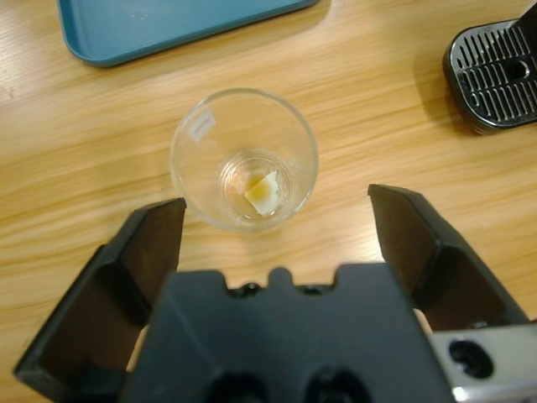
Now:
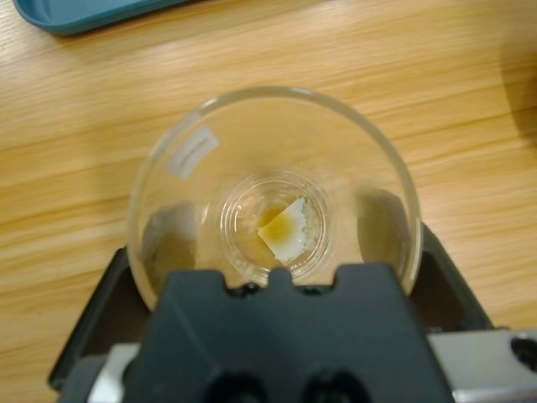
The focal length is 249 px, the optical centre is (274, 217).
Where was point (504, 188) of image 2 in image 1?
[420, 157]
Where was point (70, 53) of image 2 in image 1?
[108, 79]
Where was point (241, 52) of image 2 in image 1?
[229, 74]
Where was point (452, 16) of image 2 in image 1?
[376, 39]
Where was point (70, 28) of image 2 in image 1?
[108, 61]
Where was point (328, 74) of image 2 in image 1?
[290, 86]
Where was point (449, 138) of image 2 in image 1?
[377, 125]
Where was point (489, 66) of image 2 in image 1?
[404, 73]
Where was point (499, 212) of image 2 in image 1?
[418, 174]
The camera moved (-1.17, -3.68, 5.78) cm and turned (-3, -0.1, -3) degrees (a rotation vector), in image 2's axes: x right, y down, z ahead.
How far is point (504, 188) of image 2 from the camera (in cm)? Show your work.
In image 1: (420, 157)
Lens distortion: small
With the camera's turn undone = (420, 157) rotated by (3, 0.1, 3) degrees = (426, 151)
Shift in x = 426 - 504 = -78 px
Pixels from centre = 426 - 274 = 152 px
Depth = (focal length × move right - pixels from centre × move ahead) / shift = (249 × (-1.17) - 152 × 5.78) / (-78) = (-291.33 - 878.56) / (-78) = -1169.89 / (-78) = 15.0 cm
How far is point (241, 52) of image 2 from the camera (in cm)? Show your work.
In image 1: (229, 74)
Lens distortion: small
With the camera's turn undone = (229, 74) rotated by (3, 0.1, 3) degrees = (236, 54)
Shift in x = 236 - 241 = -5 px, too small to triangulate
Estimated depth ≈ 14.6 cm
